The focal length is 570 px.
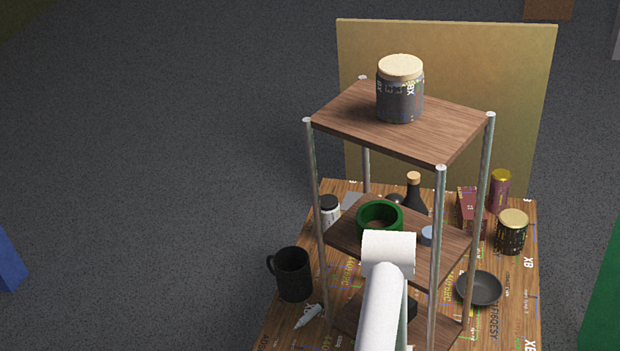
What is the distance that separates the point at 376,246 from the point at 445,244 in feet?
1.417

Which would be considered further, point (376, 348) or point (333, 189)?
point (333, 189)

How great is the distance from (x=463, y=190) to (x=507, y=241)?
7.88 inches

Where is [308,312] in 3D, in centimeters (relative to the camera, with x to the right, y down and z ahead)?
(-0.4, 33.6, 138.7)

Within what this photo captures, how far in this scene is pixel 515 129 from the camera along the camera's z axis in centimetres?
189.2

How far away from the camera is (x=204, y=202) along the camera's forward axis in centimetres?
276.7

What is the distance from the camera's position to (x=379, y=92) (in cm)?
94.2

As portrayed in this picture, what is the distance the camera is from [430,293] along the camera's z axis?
40.81 inches

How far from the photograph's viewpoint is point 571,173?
2.683 meters

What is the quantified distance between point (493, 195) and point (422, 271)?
592mm

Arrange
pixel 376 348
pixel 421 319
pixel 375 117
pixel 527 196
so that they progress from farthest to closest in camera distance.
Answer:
pixel 527 196 → pixel 421 319 → pixel 375 117 → pixel 376 348

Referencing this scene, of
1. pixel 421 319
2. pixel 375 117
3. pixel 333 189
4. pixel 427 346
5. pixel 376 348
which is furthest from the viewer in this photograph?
pixel 333 189

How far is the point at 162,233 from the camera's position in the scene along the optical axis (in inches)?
103.02

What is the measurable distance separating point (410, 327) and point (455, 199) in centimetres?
45.7

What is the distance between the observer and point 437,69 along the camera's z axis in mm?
1832

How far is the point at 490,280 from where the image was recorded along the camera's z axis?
4.637ft

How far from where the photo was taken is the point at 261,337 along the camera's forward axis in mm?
1364

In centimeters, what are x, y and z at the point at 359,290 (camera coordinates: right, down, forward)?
(12.5, 29.1, 143.0)

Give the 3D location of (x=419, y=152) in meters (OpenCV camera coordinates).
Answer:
(0.173, -0.036, 0.897)

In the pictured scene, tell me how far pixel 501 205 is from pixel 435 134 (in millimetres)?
754

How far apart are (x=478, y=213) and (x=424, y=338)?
37.3 centimetres

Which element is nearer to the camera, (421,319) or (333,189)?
(421,319)
